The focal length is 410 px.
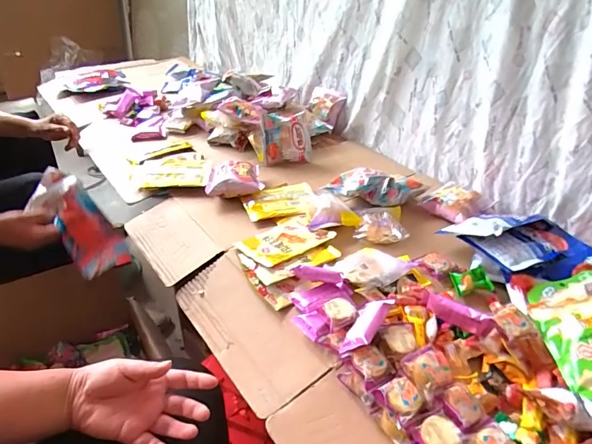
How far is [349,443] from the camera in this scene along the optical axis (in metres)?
0.476

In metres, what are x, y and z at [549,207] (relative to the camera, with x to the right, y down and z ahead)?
(0.467, -0.027, 0.779)

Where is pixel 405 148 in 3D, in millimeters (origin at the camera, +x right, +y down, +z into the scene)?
(258, -173, 992)

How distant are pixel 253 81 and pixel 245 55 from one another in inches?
13.44

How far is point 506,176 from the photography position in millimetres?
821

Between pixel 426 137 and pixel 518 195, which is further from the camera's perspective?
pixel 426 137

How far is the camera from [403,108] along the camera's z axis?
0.962 m

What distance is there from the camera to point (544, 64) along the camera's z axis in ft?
2.358

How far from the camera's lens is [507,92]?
775 mm

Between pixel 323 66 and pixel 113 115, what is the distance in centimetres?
62.3

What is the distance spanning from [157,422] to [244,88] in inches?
34.23

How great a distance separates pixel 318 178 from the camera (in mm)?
976

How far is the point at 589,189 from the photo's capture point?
0.719 meters

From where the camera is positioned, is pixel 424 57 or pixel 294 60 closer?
pixel 424 57

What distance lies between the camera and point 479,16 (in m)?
0.781

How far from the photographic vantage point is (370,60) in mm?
1008

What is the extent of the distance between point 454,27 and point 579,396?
26.52 inches

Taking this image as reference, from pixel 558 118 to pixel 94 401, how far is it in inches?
32.75

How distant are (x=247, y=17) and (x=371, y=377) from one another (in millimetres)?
1197

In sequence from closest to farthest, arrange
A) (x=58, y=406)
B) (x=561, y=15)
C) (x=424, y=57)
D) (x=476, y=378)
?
(x=58, y=406)
(x=476, y=378)
(x=561, y=15)
(x=424, y=57)

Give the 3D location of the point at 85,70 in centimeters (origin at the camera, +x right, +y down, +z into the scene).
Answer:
(-77.9, -55.7, 148.3)

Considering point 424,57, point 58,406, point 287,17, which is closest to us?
point 58,406
